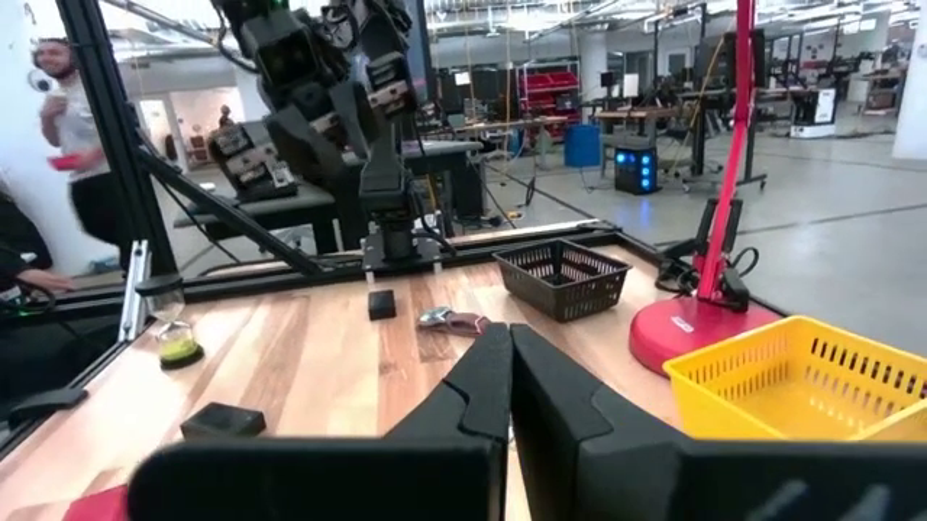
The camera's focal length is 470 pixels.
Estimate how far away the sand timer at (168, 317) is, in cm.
53.6
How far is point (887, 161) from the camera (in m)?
5.25
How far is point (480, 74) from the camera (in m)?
4.14
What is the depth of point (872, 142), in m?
5.08
